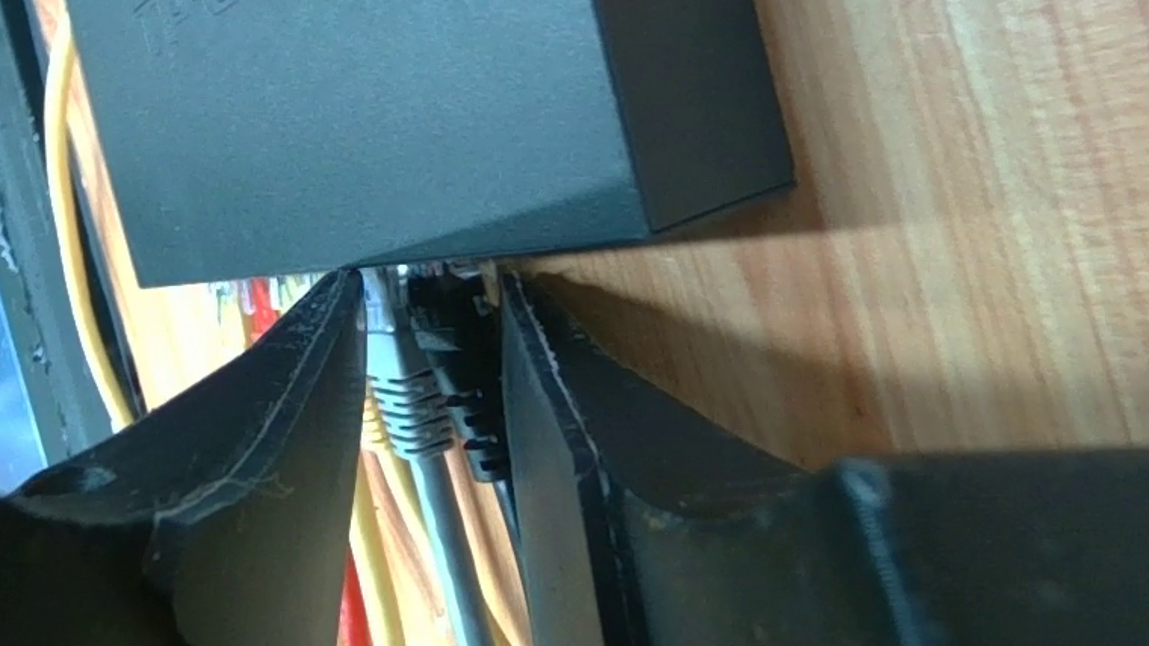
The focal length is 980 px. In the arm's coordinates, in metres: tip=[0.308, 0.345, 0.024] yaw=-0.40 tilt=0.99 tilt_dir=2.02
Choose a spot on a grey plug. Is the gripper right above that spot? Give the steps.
Grey plug: pixel (404, 406)
Where the gripper would land: (440, 298)
Offset right in the image ≈ 0.004 m
Offset up in the image ≈ -0.014 m
Image right, in the arm's axes = (cos(yaw), sin(yaw)) = (cos(-0.40), sin(-0.40)) = (0.921, -0.389)
Image up, in the arm's axes = (-sin(yaw), cos(yaw)) = (0.389, 0.921)
Move = offset right × image right + offset up × image up = 0.004 × (0.921, -0.389) + (-0.014) × (0.389, 0.921) = (-0.002, -0.014) m
Goal = tip + move = (0.308, 0.345) + (-0.002, -0.014) = (0.306, 0.331) m
Distance to move = √((-0.002)² + (-0.014)²) = 0.014 m
Lined up (within 0.02 m)? 0.014 < 0.02, so yes
